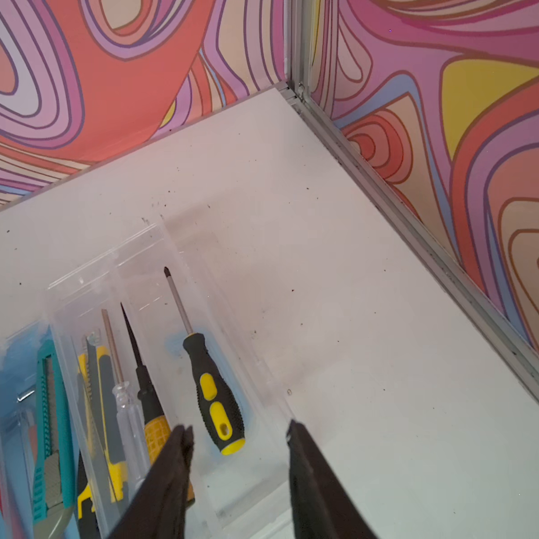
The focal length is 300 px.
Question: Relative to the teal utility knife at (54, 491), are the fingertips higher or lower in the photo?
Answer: higher

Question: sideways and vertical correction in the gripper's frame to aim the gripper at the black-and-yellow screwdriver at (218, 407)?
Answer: left: 8 mm, down: 85 mm

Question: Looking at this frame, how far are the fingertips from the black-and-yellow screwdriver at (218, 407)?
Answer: 119 mm

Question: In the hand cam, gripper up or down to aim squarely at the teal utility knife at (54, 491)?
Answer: down

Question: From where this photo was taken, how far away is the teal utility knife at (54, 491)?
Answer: 239 mm

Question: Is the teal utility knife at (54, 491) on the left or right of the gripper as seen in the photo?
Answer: left

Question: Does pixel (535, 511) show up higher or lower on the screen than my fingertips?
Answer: lower

